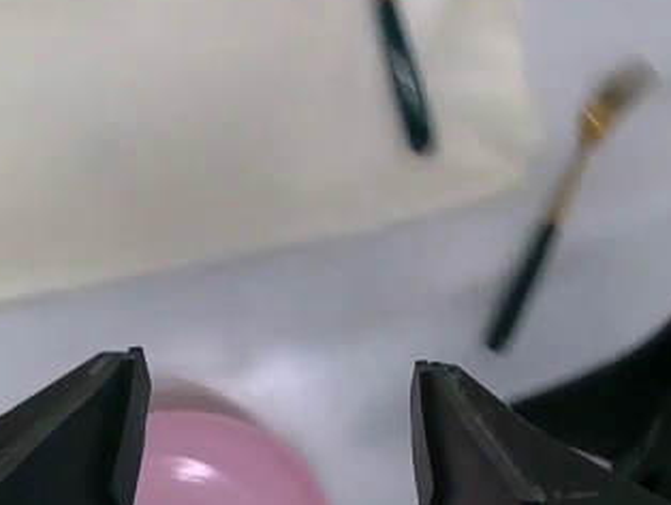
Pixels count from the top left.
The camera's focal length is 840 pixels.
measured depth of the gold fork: 50.3 cm
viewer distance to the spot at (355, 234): 44.1 cm
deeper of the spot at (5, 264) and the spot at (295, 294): The spot at (295, 294)
